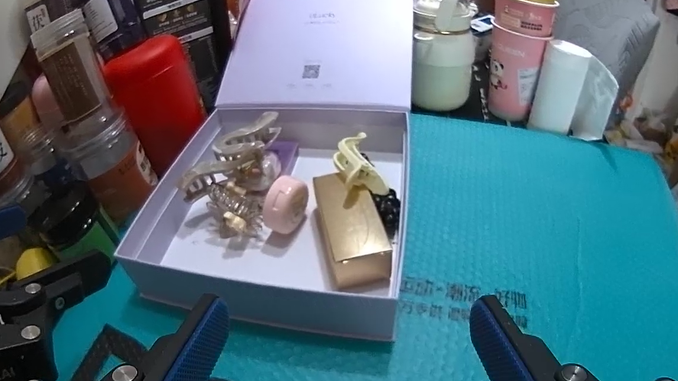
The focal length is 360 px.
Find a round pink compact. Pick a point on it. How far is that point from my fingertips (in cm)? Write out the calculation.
Where the fingertips would meet: at (352, 297), depth ≈ 12.9 cm
Round pink compact: at (286, 204), depth ≈ 29.3 cm
Forward = object depth - fingertip depth = 29.3 - 12.9 = 16.4 cm
Right of the fingertips ≈ -5.2 cm
Down from the fingertips ≈ -3.1 cm
Straight-line distance = √(forward² + right² + down²) = √(16.4² + (-5.2)² + (-3.1)²) = 17.5 cm
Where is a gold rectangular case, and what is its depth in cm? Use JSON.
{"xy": [354, 232], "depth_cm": 27.1}
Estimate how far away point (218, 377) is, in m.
0.229
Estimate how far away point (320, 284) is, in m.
0.284
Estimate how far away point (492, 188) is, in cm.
35.5
